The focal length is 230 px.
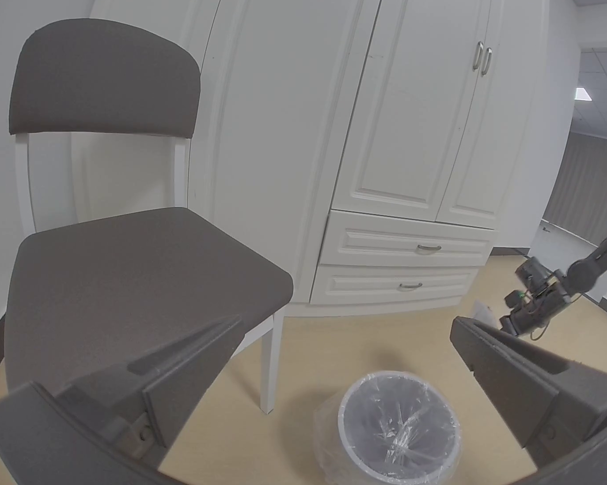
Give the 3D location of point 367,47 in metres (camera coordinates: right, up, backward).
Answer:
(0.149, 0.503, -0.446)

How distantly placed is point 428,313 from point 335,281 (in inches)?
20.86

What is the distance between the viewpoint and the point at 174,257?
340 millimetres

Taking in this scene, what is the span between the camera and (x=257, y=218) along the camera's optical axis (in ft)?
2.140

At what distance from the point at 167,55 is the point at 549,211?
6.532 meters

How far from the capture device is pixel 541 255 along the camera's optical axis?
1.784 metres

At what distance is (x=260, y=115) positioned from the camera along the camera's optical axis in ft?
1.697

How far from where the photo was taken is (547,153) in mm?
1218

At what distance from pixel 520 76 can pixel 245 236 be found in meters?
1.161

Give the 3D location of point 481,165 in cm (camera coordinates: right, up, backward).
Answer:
(64.5, 27.0, -64.7)

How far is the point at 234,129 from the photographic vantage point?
1.734 ft

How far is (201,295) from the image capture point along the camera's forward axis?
287 mm

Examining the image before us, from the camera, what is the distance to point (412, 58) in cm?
46.1

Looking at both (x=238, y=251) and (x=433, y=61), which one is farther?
(x=433, y=61)

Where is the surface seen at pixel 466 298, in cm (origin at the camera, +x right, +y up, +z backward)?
(88.7, -34.5, -107.7)

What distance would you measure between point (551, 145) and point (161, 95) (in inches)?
105.16

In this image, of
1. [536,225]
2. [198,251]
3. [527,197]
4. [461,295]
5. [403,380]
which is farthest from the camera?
[536,225]

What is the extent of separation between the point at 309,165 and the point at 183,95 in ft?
1.147

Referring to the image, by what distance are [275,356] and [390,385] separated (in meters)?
0.241

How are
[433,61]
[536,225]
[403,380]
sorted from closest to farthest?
[403,380], [433,61], [536,225]

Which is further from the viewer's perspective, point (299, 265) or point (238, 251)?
point (299, 265)

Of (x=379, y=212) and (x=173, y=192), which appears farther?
(x=379, y=212)

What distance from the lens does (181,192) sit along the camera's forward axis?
1.715ft
